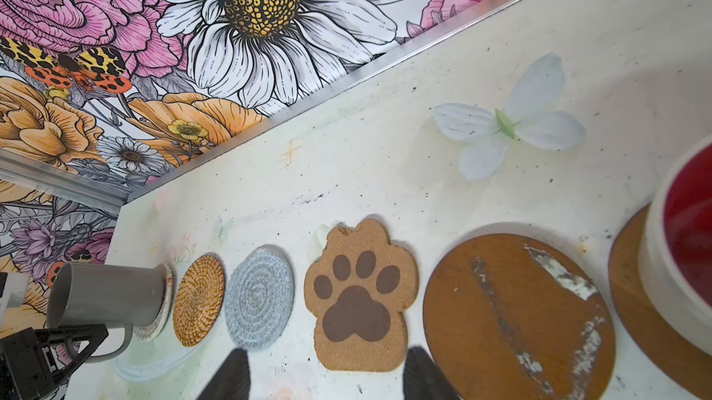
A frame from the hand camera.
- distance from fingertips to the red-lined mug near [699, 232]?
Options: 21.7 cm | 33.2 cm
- 21.7 cm
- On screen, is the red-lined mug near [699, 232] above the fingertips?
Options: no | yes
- yes
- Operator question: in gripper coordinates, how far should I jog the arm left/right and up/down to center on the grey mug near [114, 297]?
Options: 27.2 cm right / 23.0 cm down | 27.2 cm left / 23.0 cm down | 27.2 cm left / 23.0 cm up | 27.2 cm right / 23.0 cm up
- 27.2 cm left / 23.0 cm down
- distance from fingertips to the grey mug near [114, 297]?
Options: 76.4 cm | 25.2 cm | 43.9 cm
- 43.9 cm
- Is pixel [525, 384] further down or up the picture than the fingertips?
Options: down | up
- down
